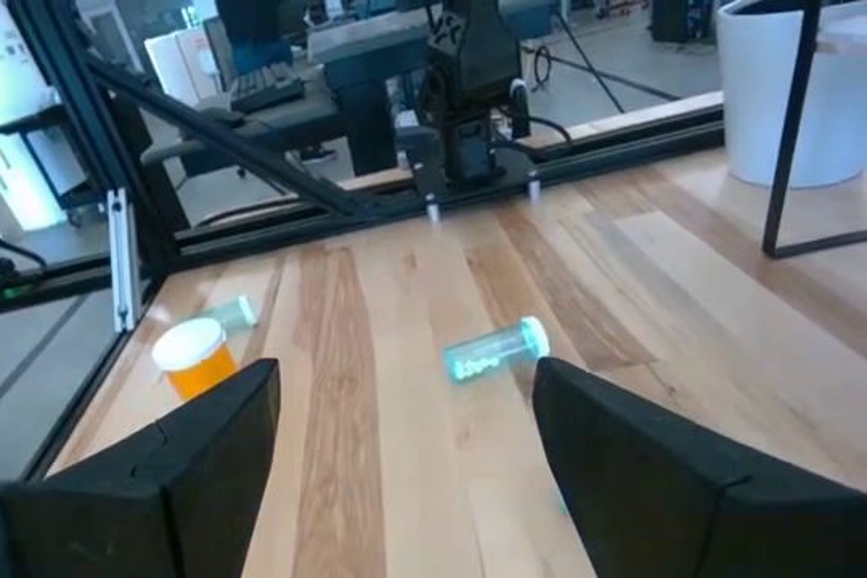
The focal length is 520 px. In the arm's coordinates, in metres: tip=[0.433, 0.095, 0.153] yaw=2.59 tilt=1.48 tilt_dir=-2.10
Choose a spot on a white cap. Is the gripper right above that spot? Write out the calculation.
White cap: pixel (188, 344)
Going straight down, the gripper lands: below the image
Error right in the image ≈ -0.143 m
Error up in the image ≈ 0.187 m
Image right, in the arm's axes = (cos(yaw), sin(yaw)) = (cos(2.59), sin(2.59)) = (-0.852, 0.524)
Image up, in the arm's axes = (-sin(yaw), cos(yaw)) = (-0.524, -0.852)
Move = error right × image right + error up × image up = -0.143 × (-0.852, 0.524) + 0.187 × (-0.524, -0.852) = (0.024, -0.234) m
New position = tip + move = (0.433, 0.095) + (0.024, -0.234) = (0.457, -0.139) m
Length of the move = √(0.024² + (-0.234)²) = 0.235 m
Lined up (within 0.02 m)? 0.235 ≥ 0.02, so no
